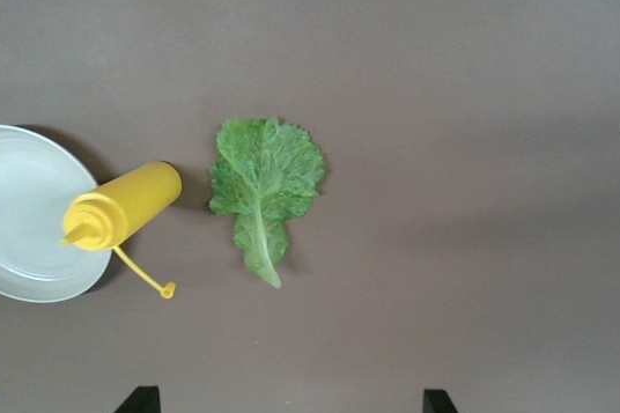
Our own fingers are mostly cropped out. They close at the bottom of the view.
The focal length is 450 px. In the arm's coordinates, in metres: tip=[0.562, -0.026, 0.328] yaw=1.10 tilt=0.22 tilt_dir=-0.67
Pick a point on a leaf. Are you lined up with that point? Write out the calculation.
Leaf: pixel (267, 171)
Where the gripper would land: (325, 192)
Offset right in the picture ~ -0.057 m
Offset up in the picture ~ 0.025 m
Picture right, in the arm's axes = (cos(yaw), sin(yaw)) = (cos(1.10), sin(1.10)) = (0.454, 0.891)
Picture up, in the arm's axes = (-sin(yaw), cos(yaw)) = (-0.891, 0.454)
Move = offset right * picture right + offset up * picture up = -0.057 * (0.454, 0.891) + 0.025 * (-0.891, 0.454) = (-0.048, -0.039) m
Goal = tip + move = (0.562, -0.026) + (-0.048, -0.039) = (0.514, -0.065) m
Distance to move = sqrt((-0.048)**2 + (-0.039)**2) = 0.062 m
Lined up (within 0.02 m)? 0.062 >= 0.02, so no
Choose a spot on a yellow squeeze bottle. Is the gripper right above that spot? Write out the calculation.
Yellow squeeze bottle: pixel (100, 220)
Where the gripper would land: (325, 192)
Offset right in the picture ~ -0.162 m
Offset up in the picture ~ 0.015 m, after correcting for the viewing angle (in raw pixels, the point is below the landing spot)
Picture right, in the arm's axes = (cos(yaw), sin(yaw)) = (cos(1.10), sin(1.10)) = (0.454, 0.891)
Picture up, in the arm's axes = (-sin(yaw), cos(yaw)) = (-0.891, 0.454)
Move = offset right * picture right + offset up * picture up = -0.162 * (0.454, 0.891) + 0.015 * (-0.891, 0.454) = (-0.087, -0.138) m
Goal = tip + move = (0.562, -0.026) + (-0.087, -0.138) = (0.475, -0.164) m
Distance to move = sqrt((-0.087)**2 + (-0.138)**2) = 0.163 m
Lined up (within 0.02 m)? 0.163 >= 0.02, so no
